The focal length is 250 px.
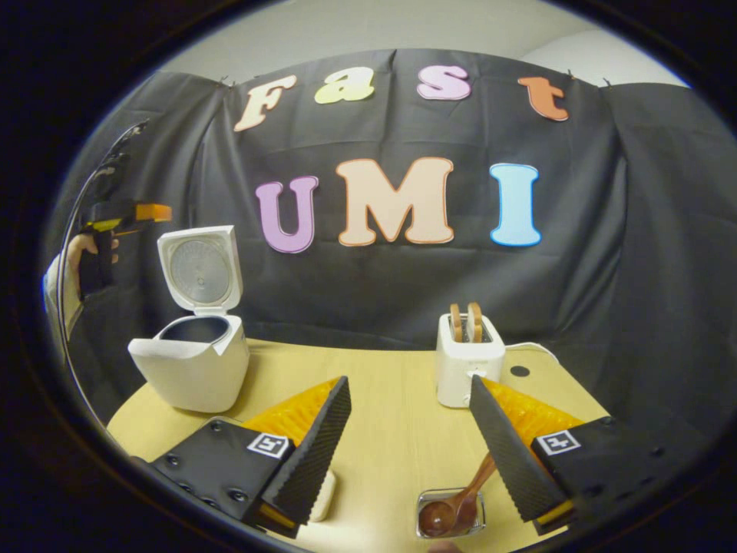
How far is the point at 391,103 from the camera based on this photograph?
2.128 ft

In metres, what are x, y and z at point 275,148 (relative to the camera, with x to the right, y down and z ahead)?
(-0.366, -0.527, 0.754)

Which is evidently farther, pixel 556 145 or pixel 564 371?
pixel 556 145

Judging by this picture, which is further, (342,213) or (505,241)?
(342,213)

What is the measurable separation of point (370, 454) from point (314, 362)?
0.36 meters

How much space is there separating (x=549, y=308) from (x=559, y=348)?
0.623ft

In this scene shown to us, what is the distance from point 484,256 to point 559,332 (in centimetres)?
42.3

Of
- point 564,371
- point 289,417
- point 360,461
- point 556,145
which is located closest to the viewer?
point 289,417

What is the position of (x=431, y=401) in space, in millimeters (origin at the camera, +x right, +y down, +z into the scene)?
(130, 317, 473)

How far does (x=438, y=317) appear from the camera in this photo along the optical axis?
764mm

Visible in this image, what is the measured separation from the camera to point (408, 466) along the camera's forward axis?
0.30m

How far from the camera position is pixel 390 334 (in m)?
0.82

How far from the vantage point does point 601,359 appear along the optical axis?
552 mm

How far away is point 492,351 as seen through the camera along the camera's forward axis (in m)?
0.40

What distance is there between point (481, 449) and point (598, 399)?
2.265 feet

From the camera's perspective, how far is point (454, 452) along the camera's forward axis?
317 mm

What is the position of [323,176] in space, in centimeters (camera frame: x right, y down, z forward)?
(-16.0, -37.1, 74.8)

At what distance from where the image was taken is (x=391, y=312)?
80.5 centimetres

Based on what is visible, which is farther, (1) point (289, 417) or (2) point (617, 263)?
(2) point (617, 263)

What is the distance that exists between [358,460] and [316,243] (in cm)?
70.2

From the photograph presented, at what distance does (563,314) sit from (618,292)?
0.819 feet

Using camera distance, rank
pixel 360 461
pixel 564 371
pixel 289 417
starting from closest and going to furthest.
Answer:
pixel 289 417, pixel 360 461, pixel 564 371

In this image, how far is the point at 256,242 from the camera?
0.85 m
